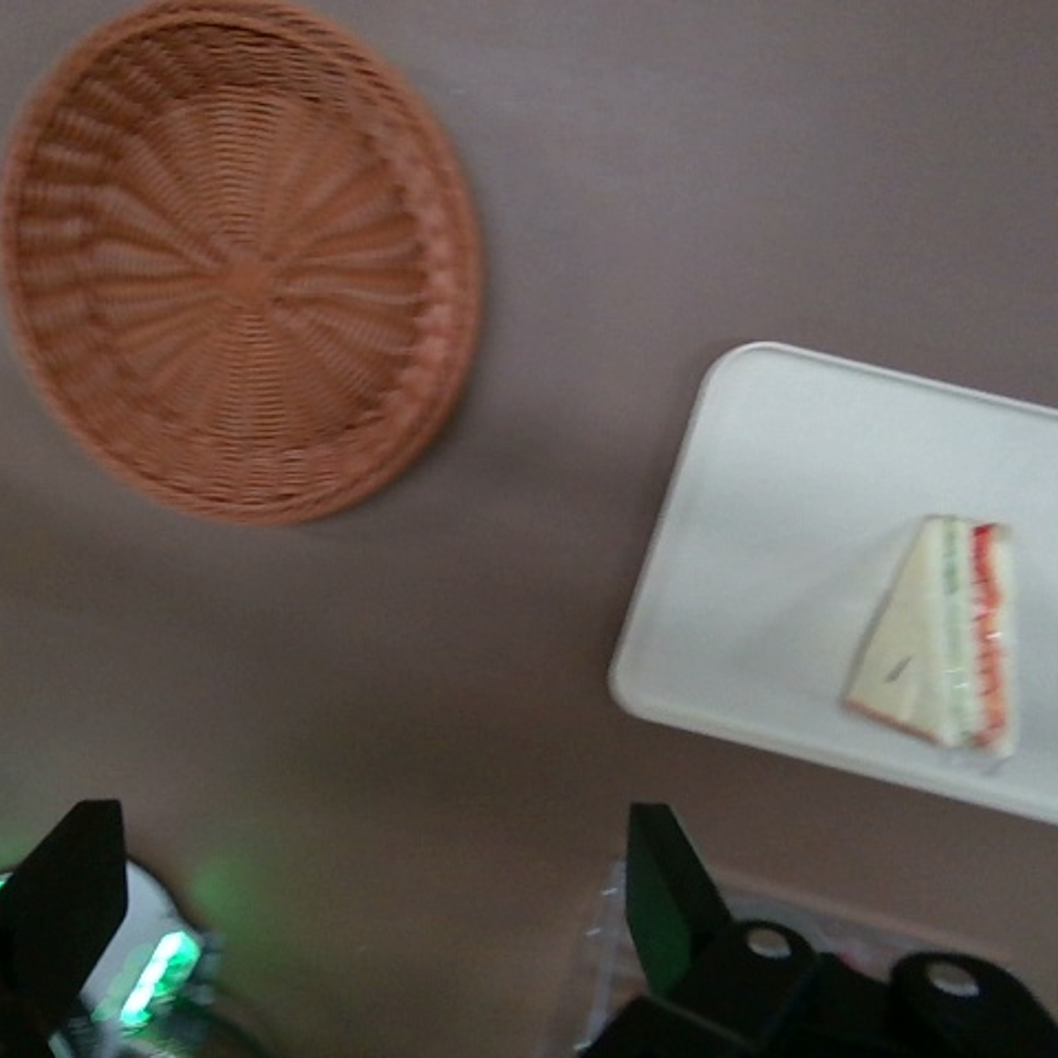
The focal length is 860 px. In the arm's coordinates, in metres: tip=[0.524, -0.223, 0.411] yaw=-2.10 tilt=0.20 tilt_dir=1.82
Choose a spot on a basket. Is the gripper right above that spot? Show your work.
Basket: at (243, 241)
Where the gripper would land: (516, 429)
Error right in the picture ~ -0.169 m
Error up in the picture ~ 0.118 m
Picture right, in the arm's axes = (cos(yaw), sin(yaw)) = (cos(-2.10), sin(-2.10)) = (-0.505, -0.863)
Picture up, in the arm's axes = (-sin(yaw), cos(yaw)) = (0.863, -0.505)
Move = error right * picture right + error up * picture up = -0.169 * (-0.505, -0.863) + 0.118 * (0.863, -0.505) = (0.187, 0.086) m
New position = tip + move = (0.524, -0.223) + (0.187, 0.086) = (0.711, -0.137) m
Distance to move = sqrt(0.187**2 + 0.086**2) = 0.206 m
Lined up (within 0.02 m)? 0.206 >= 0.02, so no
